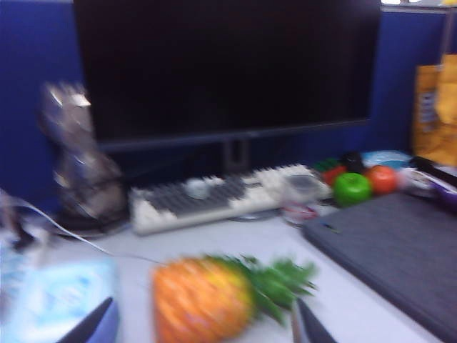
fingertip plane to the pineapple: 18.1 cm
